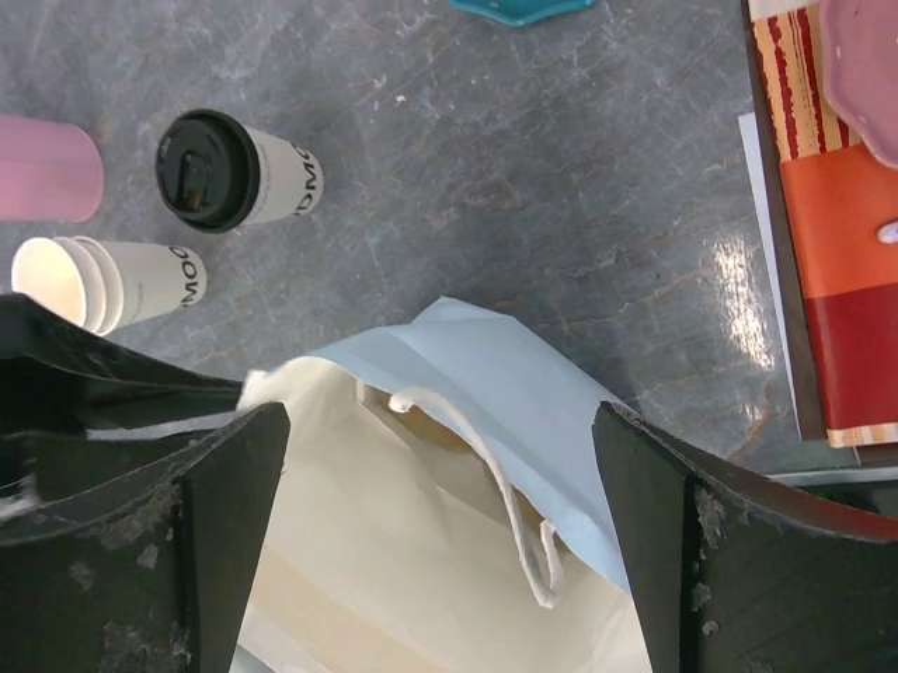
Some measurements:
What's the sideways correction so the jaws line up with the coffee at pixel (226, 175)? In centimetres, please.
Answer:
15.2 cm to the left
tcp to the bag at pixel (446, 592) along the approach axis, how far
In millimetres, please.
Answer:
Around 21 mm
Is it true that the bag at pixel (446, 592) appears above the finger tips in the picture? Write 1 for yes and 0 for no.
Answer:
0
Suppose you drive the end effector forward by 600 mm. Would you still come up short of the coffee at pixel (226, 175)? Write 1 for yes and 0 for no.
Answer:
0
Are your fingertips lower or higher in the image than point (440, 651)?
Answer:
Higher
